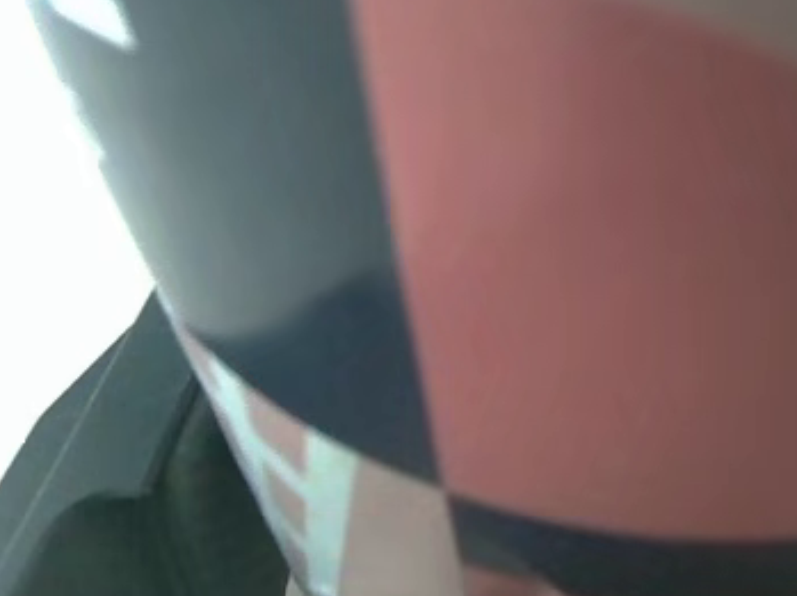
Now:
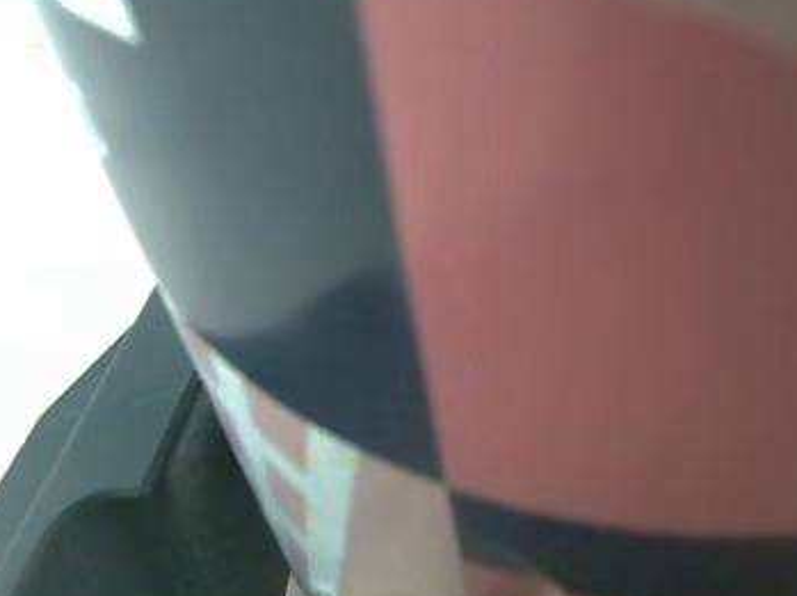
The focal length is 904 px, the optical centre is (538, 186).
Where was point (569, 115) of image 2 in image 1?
moved
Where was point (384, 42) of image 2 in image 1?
moved
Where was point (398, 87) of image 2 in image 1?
moved
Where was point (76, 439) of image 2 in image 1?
on the gripper
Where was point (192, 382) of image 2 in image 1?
on the gripper
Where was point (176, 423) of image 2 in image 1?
on the gripper
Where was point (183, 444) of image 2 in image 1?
on the gripper
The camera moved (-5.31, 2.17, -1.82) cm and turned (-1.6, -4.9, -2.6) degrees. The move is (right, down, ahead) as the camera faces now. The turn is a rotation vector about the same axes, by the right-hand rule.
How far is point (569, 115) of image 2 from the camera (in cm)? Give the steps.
Match in image 1: it moved, so can't triangulate
Depth: about 4.1 cm
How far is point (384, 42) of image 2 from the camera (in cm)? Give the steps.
Match in image 1: it moved, so can't triangulate
Depth: about 4.2 cm
